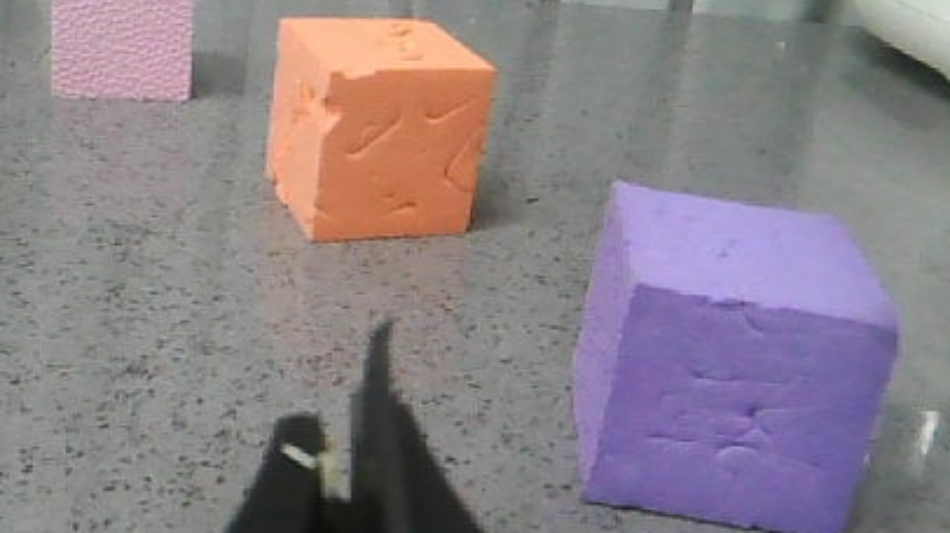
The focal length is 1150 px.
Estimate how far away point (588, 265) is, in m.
0.395
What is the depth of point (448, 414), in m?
0.303
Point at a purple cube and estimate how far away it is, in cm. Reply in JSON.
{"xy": [740, 326], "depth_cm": 25.2}
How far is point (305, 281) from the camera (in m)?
0.365
